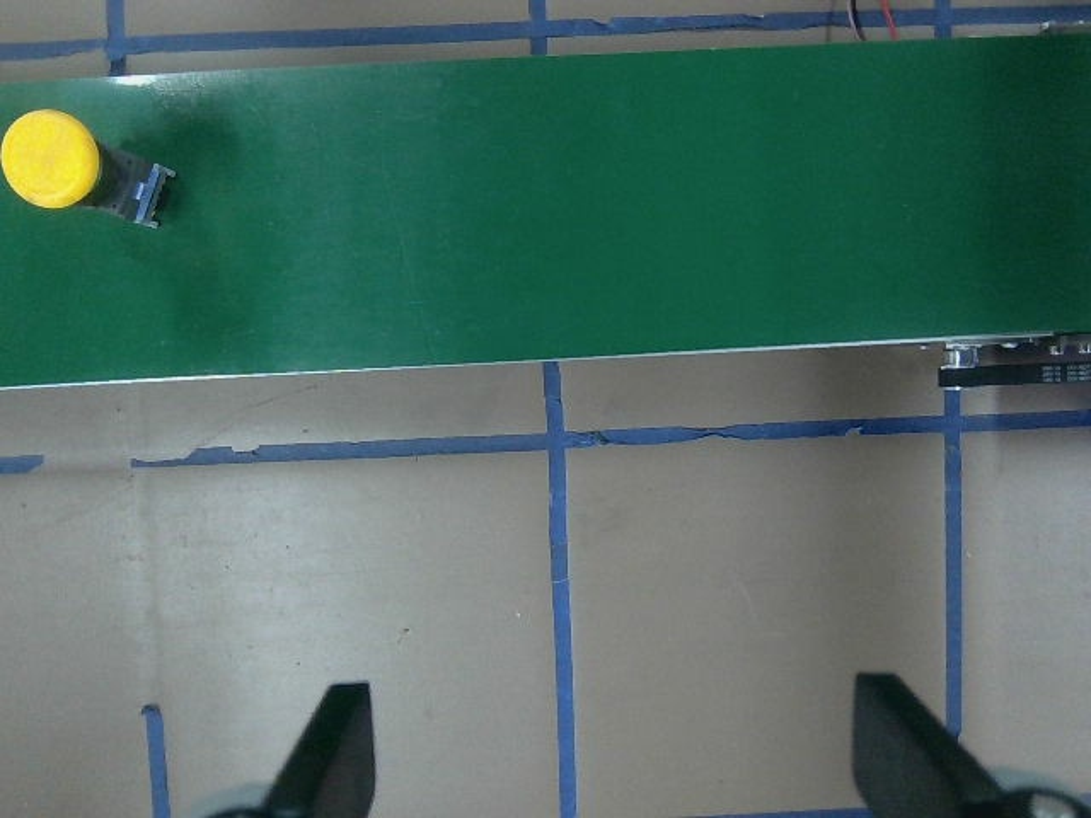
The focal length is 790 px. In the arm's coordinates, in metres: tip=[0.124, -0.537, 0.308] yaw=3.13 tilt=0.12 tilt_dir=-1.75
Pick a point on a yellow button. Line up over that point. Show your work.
Yellow button: pixel (51, 157)
Where the gripper would land: (561, 511)
Error right in the image ≈ -0.213 m
Error up in the image ≈ 0.171 m
Image right, in the arm's axes = (cos(yaw), sin(yaw)) = (cos(3.13), sin(3.13)) = (-1.000, 0.012)
Image up, in the arm's axes = (-sin(yaw), cos(yaw)) = (-0.012, -1.000)
Move = error right * image right + error up * image up = -0.213 * (-1.000, 0.012) + 0.171 * (-0.012, -1.000) = (0.211, -0.174) m
Target = tip + move = (0.124, -0.537) + (0.211, -0.174) = (0.335, -0.711) m
Distance to move = sqrt(0.211^2 + (-0.174)^2) = 0.273 m
Lined up already (within 0.02 m)? 0.273 >= 0.02, so no
